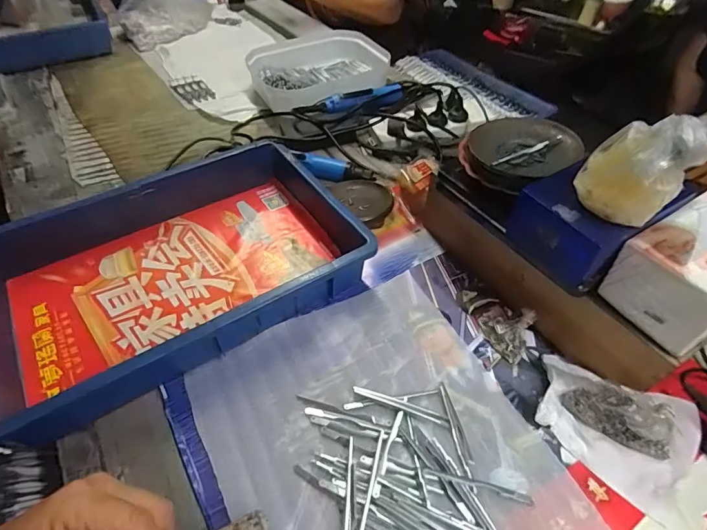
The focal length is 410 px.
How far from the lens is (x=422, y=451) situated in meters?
0.412

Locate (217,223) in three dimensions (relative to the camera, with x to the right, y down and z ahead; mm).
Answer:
(-208, -63, 625)

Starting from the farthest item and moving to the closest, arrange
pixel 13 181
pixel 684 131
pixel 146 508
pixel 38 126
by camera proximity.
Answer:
pixel 38 126 → pixel 13 181 → pixel 684 131 → pixel 146 508

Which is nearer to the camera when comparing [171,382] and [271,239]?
[171,382]

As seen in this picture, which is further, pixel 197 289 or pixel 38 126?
pixel 38 126

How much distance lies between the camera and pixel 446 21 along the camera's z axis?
1496 mm

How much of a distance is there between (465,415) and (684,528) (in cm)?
20.6

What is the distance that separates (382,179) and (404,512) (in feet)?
1.596

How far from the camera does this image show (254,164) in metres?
0.641

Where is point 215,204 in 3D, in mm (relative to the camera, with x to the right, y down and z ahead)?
(-220, -95, 651)

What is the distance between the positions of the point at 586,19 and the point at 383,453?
5.420 feet

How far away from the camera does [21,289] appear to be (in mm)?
524

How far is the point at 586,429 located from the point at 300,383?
30.2cm

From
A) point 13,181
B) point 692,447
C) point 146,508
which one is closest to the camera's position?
point 146,508

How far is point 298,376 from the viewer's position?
1.540 ft

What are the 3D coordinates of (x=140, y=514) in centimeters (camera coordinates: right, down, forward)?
(-12.3, 14.4, 23.6)

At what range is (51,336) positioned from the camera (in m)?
0.484

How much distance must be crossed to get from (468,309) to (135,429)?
0.407 metres

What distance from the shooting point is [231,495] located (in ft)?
1.255

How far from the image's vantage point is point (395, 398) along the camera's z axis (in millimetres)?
450

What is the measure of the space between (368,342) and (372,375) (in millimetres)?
43

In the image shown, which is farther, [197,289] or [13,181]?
[13,181]

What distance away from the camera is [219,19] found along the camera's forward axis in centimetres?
116.9
